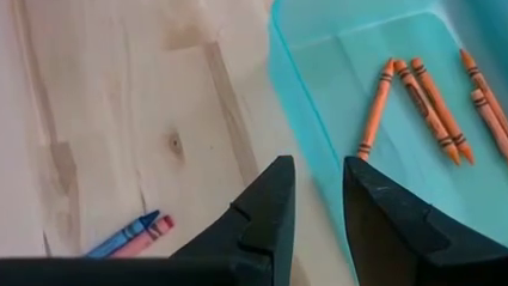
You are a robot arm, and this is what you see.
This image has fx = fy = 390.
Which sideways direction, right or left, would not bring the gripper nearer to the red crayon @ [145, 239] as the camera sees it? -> right
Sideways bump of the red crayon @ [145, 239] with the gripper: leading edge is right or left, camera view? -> left
